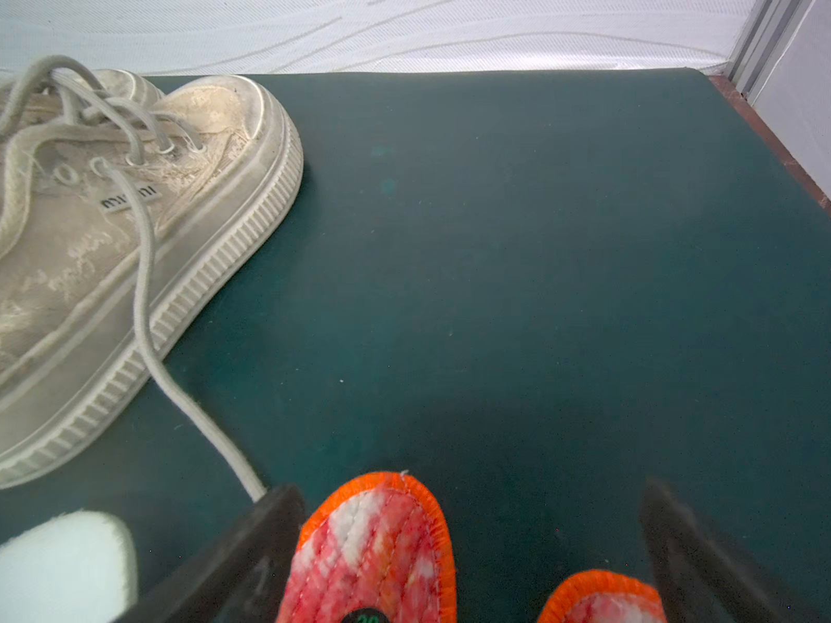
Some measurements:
Would the gripper have to move left or right to meet the beige shoe at (x=90, y=258)?

left

What 3D move, in the hand's own frame, puts the fingertips on the red insoles at (x=376, y=544) (m)?

left 0.031, then down 0.042, then forward 0.016

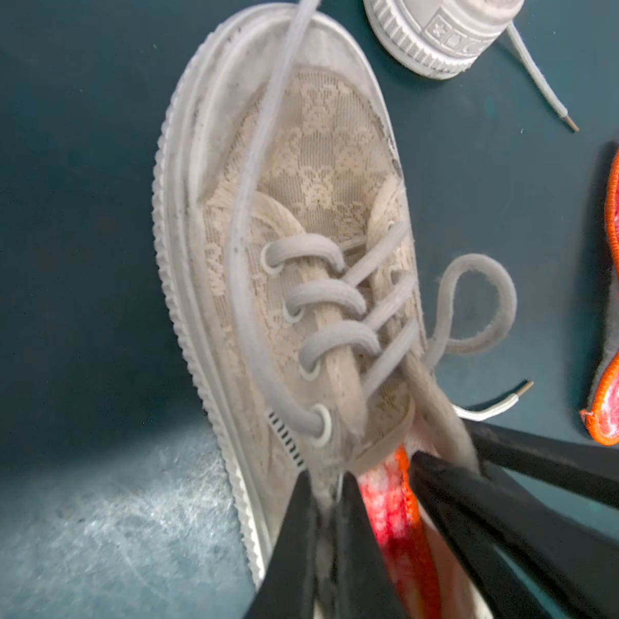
What 3D move, in the hand's own frame, puts the fingertips on the shoe at (x=305, y=214) (m)?

left 0.007, then up 0.061, then forward 0.051

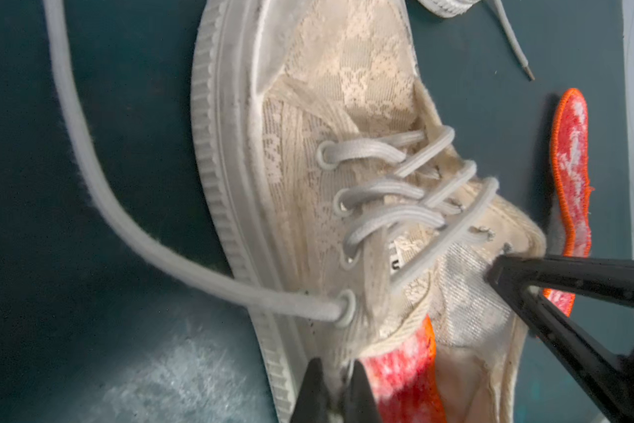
What 3D move, in the hand's own frame, puts the fingertips on the beige shoe at (x=345, y=59) (m)?

right 0.004, then up 0.074, then forward 0.078

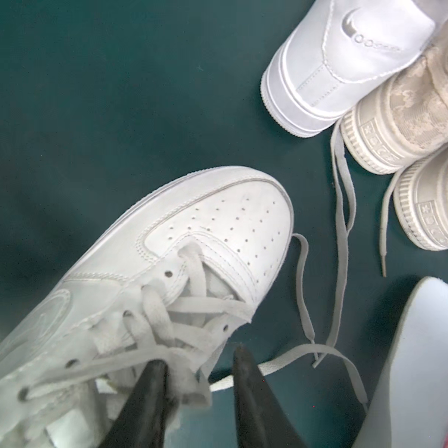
What 3D move, in the hand's own frame, puts the fingertips on the shoe at (x=199, y=232) (m)?

right 0.003, then up 0.019, then forward 0.063

